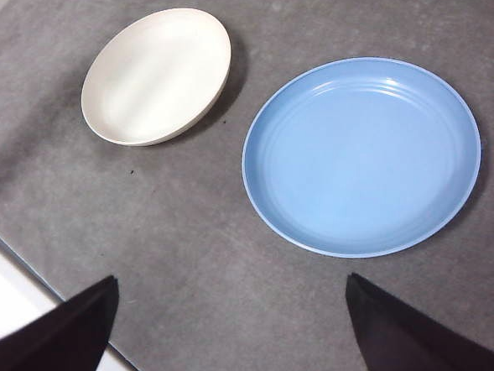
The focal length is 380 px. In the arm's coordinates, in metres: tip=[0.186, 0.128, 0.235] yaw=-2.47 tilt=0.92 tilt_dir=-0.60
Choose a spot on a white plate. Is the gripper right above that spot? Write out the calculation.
White plate: at (157, 77)
Where the gripper would land: (328, 356)
Gap right in the picture ≈ -0.173 m
Gap up in the picture ≈ 0.328 m
Picture right, in the arm's axes = (cos(yaw), sin(yaw)) = (cos(-2.47), sin(-2.47)) = (-0.783, -0.622)
Picture up, in the arm's axes = (-sin(yaw), cos(yaw)) = (0.622, -0.783)
Move = gap right · picture right + gap up · picture up = -0.173 · (-0.783, -0.622) + 0.328 · (0.622, -0.783) = (0.339, -0.149) m
Target = tip + move = (0.186, 0.128) + (0.339, -0.149) = (0.525, -0.021) m
Length of the move = √(0.339² + (-0.149)²) = 0.370 m
Lined up (within 0.02 m)? 0.370 ≥ 0.02, so no
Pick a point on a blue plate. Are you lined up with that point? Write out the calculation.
Blue plate: at (362, 151)
Where the gripper would land: (328, 356)
Gap right in the picture ≈ 0.053 m
Gap up in the picture ≈ 0.174 m
Picture right, in the arm's axes = (cos(yaw), sin(yaw)) = (cos(-2.47), sin(-2.47)) = (-0.783, -0.622)
Picture up, in the arm's axes = (-sin(yaw), cos(yaw)) = (0.622, -0.783)
Move = gap right · picture right + gap up · picture up = 0.053 · (-0.783, -0.622) + 0.174 · (0.622, -0.783) = (0.067, -0.169) m
Target = tip + move = (0.186, 0.128) + (0.067, -0.169) = (0.253, -0.041) m
Length of the move = √(0.067² + (-0.169)²) = 0.182 m
Lined up (within 0.02 m)? 0.182 ≥ 0.02, so no
